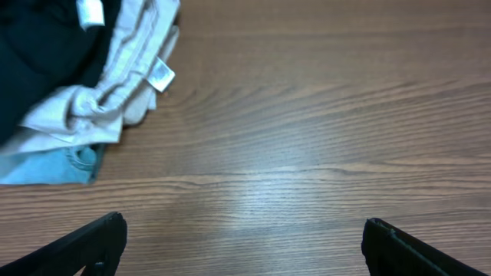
Q1. Which side of centre would the black garment at pixel (x=54, y=54) appear on in a copy of this photo wrongly mirrored left-to-right once, left or right?
A1. Right.

Q2. To push the cloth at pixel (x=69, y=165) off the nearer of the photo's left and right edges, which side of it do I poke, right or left?
A2. Right.

